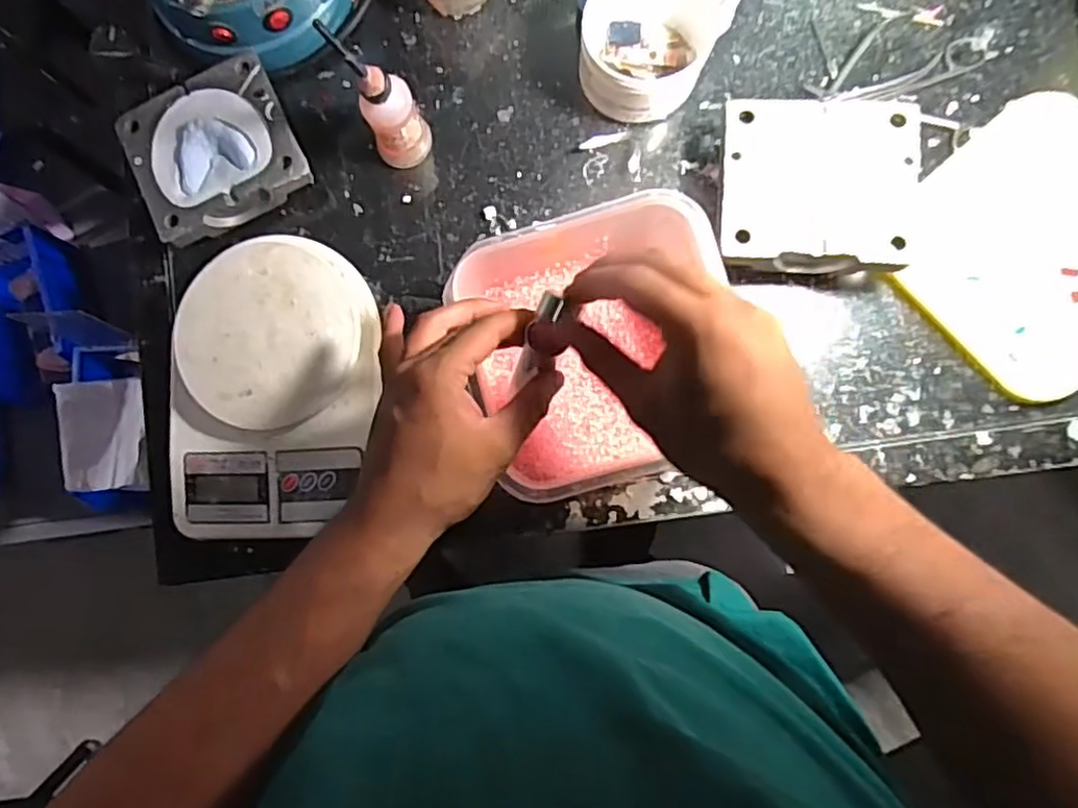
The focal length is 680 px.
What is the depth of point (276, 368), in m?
0.501
